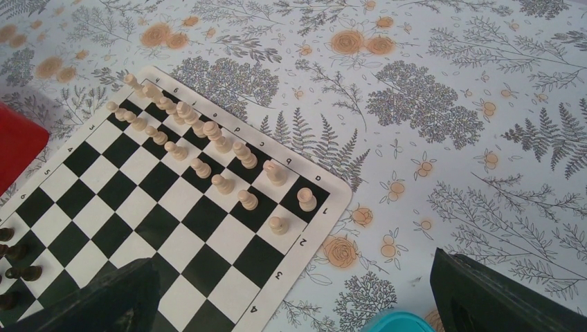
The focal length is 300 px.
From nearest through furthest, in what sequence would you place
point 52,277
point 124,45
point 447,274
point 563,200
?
point 447,274, point 563,200, point 52,277, point 124,45

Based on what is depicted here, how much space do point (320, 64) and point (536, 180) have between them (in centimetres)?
25.3

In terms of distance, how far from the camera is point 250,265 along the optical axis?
0.282 metres

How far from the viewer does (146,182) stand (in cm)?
33.6

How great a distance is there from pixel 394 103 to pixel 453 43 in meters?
0.109

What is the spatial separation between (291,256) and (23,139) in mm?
360

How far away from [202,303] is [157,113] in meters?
0.237

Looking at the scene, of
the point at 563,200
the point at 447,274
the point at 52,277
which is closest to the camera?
the point at 447,274

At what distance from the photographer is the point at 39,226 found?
1.104ft

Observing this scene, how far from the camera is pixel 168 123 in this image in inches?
14.37

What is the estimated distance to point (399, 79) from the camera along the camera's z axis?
0.338 m

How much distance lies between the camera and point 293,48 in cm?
38.1

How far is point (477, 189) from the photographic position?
0.908ft

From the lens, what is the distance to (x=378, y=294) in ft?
0.840

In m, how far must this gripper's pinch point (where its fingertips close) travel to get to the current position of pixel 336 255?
0.188

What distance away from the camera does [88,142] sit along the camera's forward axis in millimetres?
374

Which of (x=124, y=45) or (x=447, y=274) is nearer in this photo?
(x=447, y=274)

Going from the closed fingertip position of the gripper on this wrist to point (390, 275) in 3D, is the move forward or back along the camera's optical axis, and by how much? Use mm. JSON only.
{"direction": "forward", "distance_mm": 165}

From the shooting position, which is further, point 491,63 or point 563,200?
point 491,63

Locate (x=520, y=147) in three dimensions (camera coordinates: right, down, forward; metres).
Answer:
(0.219, -0.020, 0.285)

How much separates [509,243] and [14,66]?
692 millimetres

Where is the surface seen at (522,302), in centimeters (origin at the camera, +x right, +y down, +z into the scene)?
(4.9, 2.9, 6.3)

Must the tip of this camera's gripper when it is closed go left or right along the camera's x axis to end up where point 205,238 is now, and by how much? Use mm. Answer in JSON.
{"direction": "left", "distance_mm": 92}

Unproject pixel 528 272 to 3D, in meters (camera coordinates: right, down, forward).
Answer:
(0.194, 0.086, 0.245)

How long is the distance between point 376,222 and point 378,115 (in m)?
0.118

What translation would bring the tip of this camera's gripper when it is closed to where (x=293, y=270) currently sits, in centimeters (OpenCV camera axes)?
(-0.4, 6.1, 17.9)
